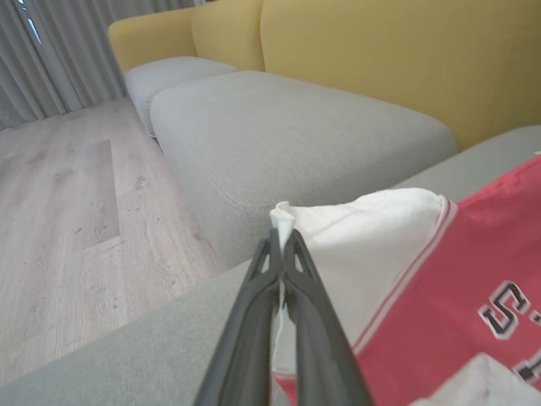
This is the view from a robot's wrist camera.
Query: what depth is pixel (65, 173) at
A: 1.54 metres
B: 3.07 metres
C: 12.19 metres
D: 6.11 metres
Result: A
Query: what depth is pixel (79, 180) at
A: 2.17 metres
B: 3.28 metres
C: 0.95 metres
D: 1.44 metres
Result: D
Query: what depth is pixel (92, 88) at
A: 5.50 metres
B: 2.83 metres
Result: B
